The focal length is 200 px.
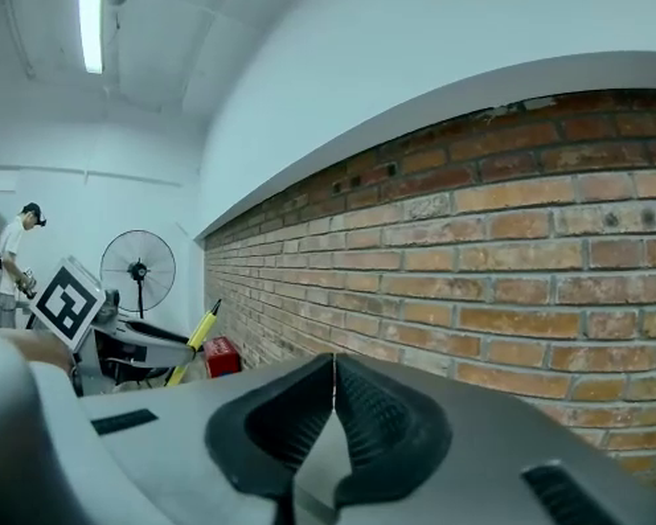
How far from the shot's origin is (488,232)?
30.4 centimetres

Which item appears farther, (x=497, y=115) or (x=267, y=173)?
(x=267, y=173)

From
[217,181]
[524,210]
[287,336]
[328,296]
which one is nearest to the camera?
[524,210]

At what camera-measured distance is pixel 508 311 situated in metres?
0.276

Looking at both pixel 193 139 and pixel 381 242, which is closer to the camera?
pixel 381 242

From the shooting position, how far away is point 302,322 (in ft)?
2.339

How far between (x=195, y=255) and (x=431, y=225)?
2511mm

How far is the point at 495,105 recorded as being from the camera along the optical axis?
23.2 centimetres

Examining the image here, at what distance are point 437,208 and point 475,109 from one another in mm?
216

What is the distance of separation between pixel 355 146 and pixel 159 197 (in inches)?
100.55

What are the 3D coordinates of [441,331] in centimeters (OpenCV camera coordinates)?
(23.2, 14.6, 37.0)

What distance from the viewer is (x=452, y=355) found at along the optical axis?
34.8 cm

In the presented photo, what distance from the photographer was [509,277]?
0.908ft

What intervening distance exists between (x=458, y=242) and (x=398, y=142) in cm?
29.4

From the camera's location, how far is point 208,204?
145.8cm

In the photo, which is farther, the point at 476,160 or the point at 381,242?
the point at 381,242

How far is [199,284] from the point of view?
85.59 inches

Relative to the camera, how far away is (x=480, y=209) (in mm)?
312

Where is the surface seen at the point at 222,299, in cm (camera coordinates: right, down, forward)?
(-83.6, 30.1, 149.8)

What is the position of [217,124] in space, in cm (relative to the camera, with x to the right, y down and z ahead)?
(-114.2, -137.0, 162.8)

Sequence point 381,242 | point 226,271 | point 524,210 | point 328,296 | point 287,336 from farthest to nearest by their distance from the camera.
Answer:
point 226,271
point 287,336
point 328,296
point 381,242
point 524,210

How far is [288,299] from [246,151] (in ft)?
2.352

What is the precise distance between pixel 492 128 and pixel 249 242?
3.760 ft
